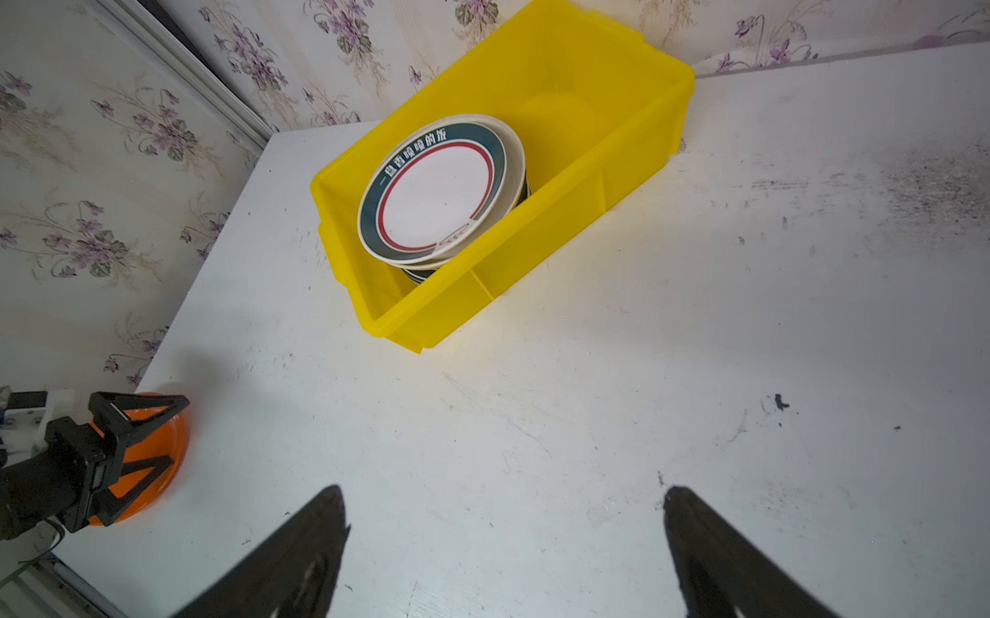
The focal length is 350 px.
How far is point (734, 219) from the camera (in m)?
0.341
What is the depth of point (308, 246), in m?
0.536
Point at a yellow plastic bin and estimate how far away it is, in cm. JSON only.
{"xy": [565, 73], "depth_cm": 45.5}
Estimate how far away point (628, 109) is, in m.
0.387
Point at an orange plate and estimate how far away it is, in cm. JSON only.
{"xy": [170, 441], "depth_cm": 45.4}
